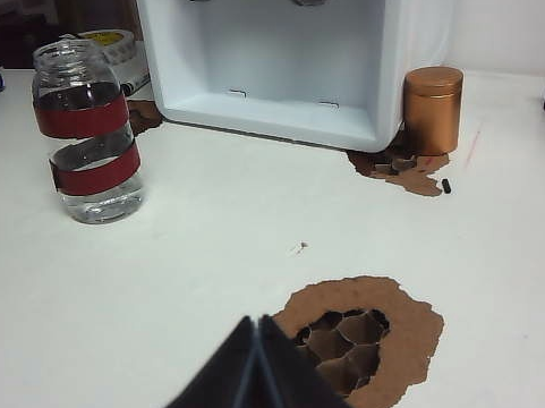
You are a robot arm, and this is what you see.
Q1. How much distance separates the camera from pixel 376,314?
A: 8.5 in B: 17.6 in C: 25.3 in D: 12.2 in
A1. D

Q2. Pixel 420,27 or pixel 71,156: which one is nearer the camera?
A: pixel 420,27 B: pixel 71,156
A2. B

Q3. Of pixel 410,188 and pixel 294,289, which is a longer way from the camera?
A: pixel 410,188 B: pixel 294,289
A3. A

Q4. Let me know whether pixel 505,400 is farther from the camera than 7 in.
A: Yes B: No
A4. A

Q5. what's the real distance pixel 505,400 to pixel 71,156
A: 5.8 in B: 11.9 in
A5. B

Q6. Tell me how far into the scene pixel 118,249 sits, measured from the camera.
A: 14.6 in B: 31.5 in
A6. A

